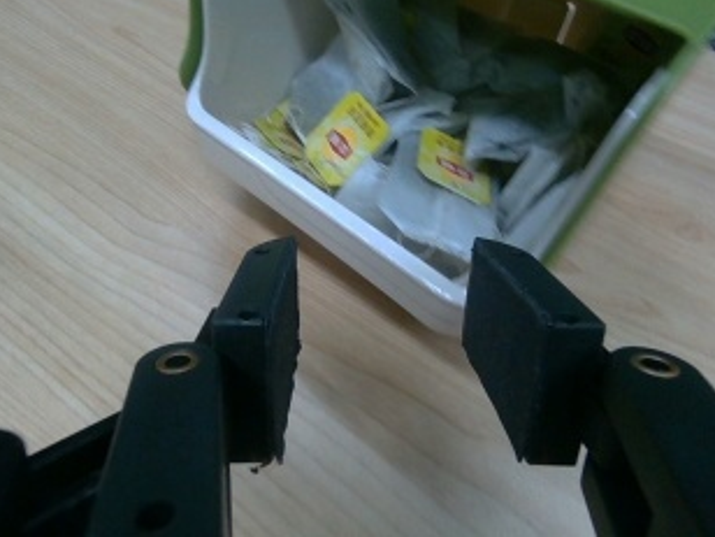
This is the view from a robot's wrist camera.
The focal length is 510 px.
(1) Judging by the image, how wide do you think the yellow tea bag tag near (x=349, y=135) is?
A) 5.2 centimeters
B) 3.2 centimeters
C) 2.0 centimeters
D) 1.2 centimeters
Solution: B
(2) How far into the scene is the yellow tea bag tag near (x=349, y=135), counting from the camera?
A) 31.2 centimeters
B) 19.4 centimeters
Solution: B
